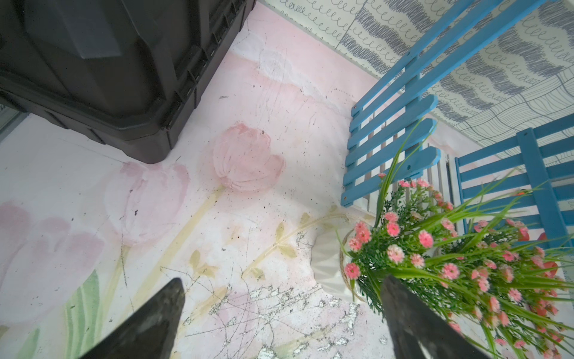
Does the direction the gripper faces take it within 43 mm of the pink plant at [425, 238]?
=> no
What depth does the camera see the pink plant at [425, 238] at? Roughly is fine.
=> Somewhere near 138 mm.
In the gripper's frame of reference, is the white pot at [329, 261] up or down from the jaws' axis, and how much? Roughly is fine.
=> It's 114 mm down in the gripper's frame.
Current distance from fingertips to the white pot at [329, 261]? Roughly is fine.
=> Looks like 172 mm.
